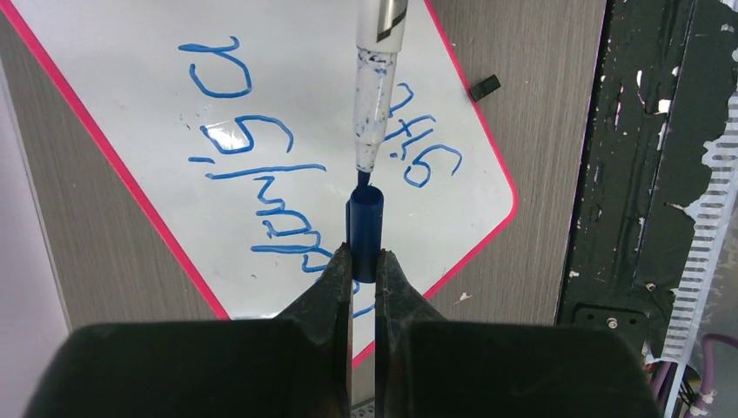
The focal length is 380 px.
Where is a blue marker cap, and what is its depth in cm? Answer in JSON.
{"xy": [365, 205], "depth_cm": 11.8}
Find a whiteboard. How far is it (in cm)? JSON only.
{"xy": [206, 87], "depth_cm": 23.5}
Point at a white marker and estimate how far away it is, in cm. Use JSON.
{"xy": [380, 32], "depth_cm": 7.5}
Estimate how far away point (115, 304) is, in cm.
56.6
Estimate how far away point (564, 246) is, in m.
0.391
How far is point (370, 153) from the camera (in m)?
0.096
